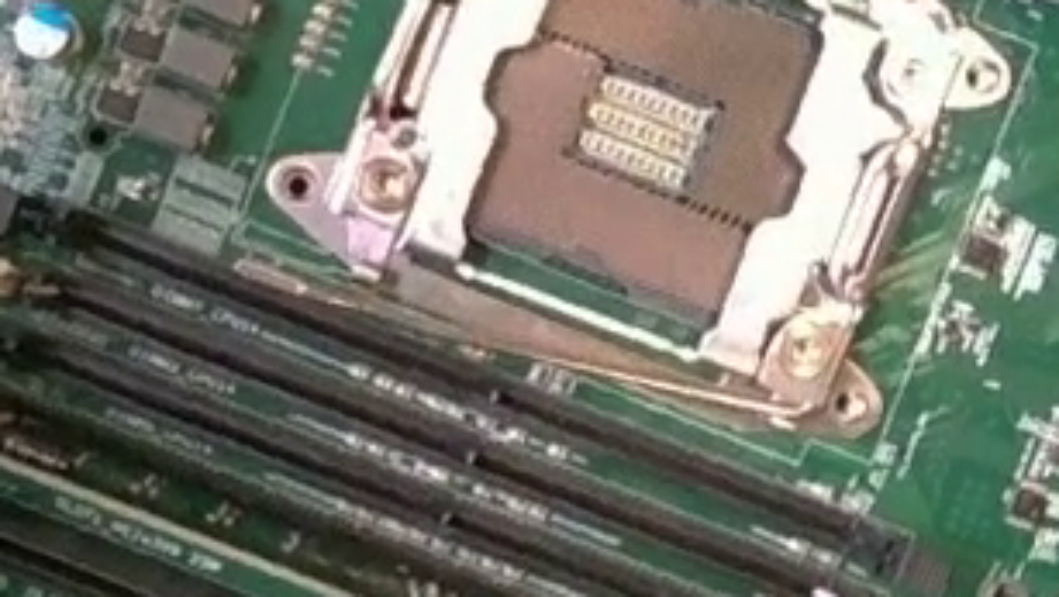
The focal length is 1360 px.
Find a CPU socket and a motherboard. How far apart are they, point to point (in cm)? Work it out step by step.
CPU socket: pixel (639, 146), depth ≈ 21.5 cm
Motherboard: pixel (777, 250), depth ≈ 21.0 cm
Offset in the image plane ≈ 2.6 cm
Depth offset = 21.5 - 21.0 = 0.5 cm
Distance = sqrt(offset in the image plane^2 + depth offset^2) = sqrt(2.6^2 + 0.5^2) = 2.6 cm
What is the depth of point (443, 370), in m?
0.211
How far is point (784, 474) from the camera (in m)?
0.214
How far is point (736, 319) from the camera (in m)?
0.209
